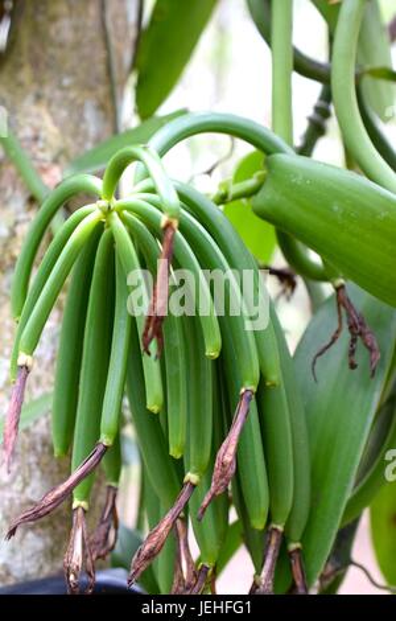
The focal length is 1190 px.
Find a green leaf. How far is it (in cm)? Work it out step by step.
Position in the image: (116, 144)
Opposite edges: (64, 175), (184, 109)
Size in the image = √((184 − 64)² + (175 − 109)²) = 137 px
Actual size ≈ 6.8 cm
Distance = focal length × actual size ÷ size in the image = 1190 × 6.8 ÷ 137 = 59.1 cm
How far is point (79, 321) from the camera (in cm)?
44.9
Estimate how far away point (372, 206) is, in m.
0.424
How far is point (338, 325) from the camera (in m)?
0.520
